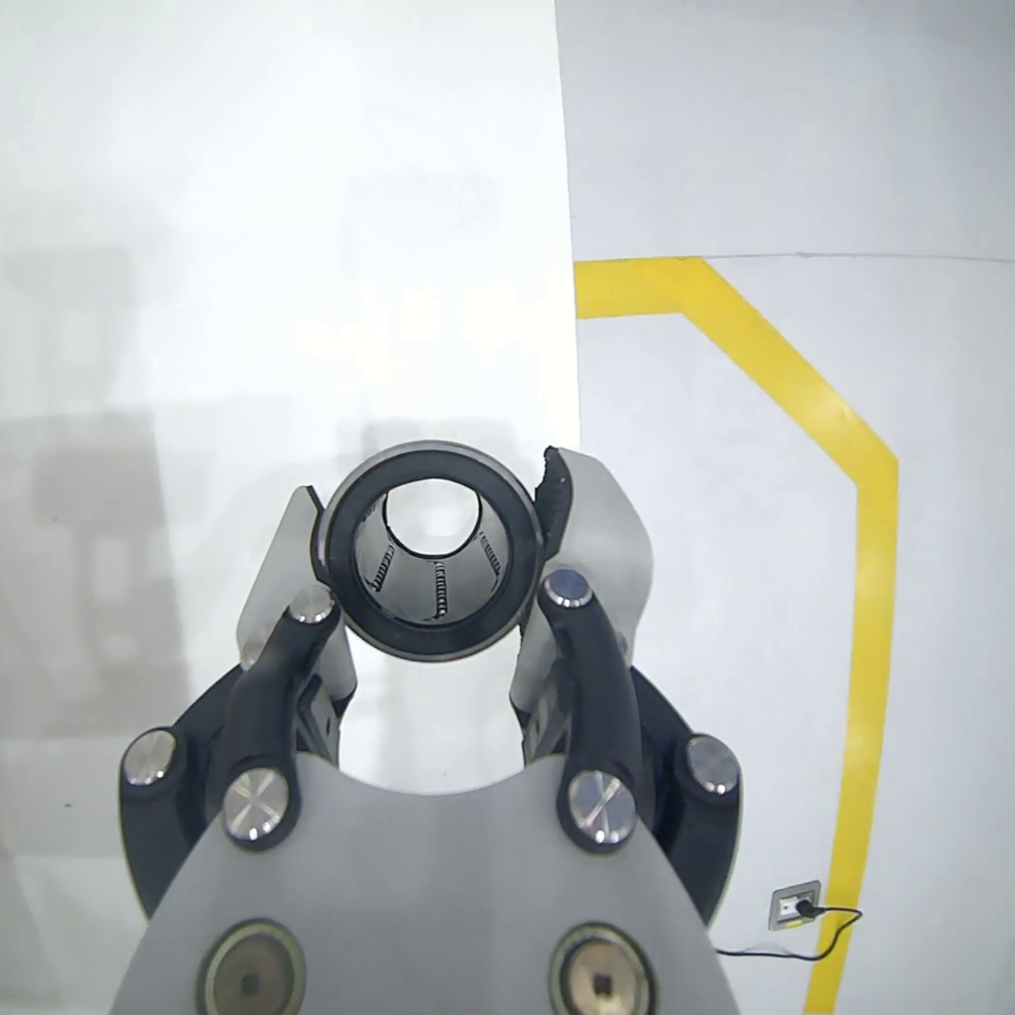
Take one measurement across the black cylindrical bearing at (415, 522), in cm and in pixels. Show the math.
Real size: about 5.1 cm
Endpoints: (375, 455), (490, 644)
Size in pixels = sqrt((490 - 375)^2 + (644 - 455)^2) = 221 px
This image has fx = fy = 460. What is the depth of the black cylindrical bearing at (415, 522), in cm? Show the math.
Depth = focal length * real size / size in pixels = 460 * 5.1 / 221 = 10.6 cm
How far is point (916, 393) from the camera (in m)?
0.81
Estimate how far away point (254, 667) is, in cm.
8.0
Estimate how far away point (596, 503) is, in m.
0.10
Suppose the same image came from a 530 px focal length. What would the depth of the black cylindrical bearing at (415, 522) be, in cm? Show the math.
Depth = focal length * real size / size in pixels = 530 * 5.1 / 221 = 12.2 cm
